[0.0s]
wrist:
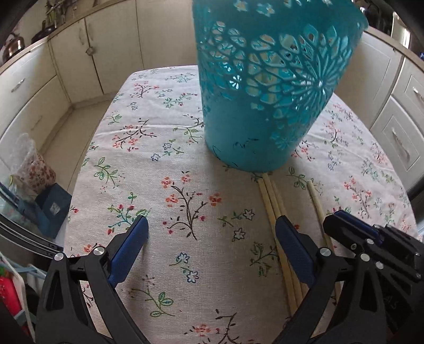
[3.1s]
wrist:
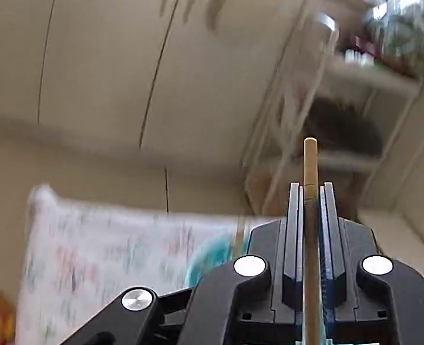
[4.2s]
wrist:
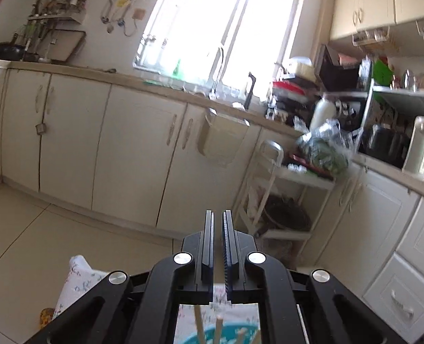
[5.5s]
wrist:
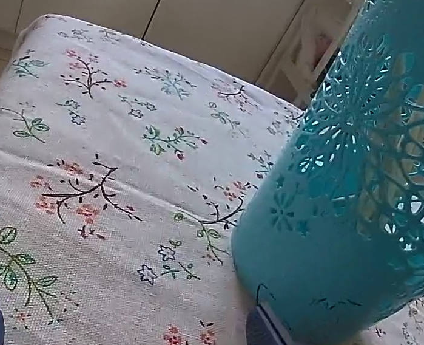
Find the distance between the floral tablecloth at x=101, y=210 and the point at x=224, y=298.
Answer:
7.3 centimeters
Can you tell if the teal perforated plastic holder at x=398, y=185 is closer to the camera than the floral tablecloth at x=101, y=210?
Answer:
yes
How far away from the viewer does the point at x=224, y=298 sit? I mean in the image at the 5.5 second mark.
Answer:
17.3 centimeters
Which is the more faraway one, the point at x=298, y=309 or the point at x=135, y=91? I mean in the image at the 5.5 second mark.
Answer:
the point at x=135, y=91
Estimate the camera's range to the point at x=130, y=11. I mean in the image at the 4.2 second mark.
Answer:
109.8 centimeters
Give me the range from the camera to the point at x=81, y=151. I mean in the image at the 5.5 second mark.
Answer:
19.2 centimeters
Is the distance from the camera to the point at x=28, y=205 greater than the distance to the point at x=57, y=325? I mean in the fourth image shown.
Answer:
yes
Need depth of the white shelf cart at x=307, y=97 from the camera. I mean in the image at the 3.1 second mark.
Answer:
92.0 centimeters
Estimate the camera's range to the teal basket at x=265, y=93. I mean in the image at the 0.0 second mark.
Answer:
8.0 centimeters
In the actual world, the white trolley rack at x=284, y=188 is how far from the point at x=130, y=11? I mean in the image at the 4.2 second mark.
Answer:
158.0 centimeters
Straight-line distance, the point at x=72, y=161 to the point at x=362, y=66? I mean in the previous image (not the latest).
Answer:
181.8 centimeters
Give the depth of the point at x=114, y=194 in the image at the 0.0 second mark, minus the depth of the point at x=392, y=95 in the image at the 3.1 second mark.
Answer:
-92.5 centimeters
